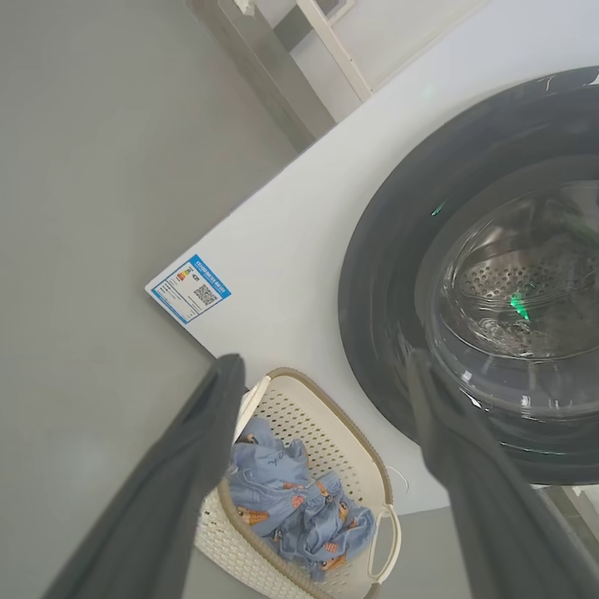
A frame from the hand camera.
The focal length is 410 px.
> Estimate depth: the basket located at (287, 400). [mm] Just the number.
581
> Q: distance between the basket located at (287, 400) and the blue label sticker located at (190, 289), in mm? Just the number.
203
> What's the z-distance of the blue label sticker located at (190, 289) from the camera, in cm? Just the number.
52.4
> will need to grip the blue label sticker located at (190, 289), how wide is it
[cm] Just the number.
6.2
